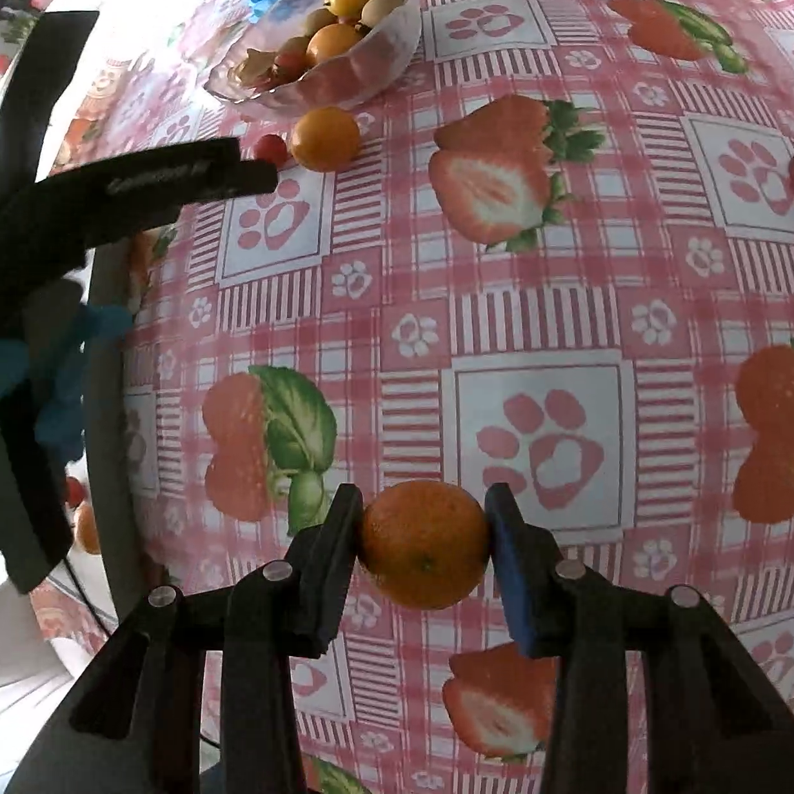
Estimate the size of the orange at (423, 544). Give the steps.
True size ~ 3.5 cm
Edges: (358, 540), (488, 548)
Size in the image = sqrt((488 - 358)**2 + (548 - 540)**2) = 130 px
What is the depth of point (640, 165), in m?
0.152
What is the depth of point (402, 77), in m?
0.189
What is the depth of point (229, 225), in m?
0.217
